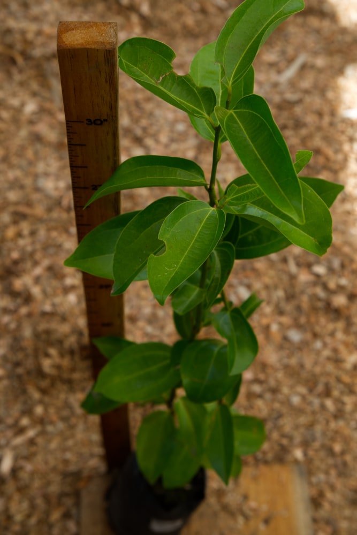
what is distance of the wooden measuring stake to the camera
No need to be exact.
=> about 36 in
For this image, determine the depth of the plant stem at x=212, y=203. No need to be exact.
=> about 34 in
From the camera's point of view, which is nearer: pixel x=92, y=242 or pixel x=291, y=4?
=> pixel x=291, y=4
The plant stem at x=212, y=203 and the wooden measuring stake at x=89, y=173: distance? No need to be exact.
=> about 6 in
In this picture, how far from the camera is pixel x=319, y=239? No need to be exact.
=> about 32 in
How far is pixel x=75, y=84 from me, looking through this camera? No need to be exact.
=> about 32 in
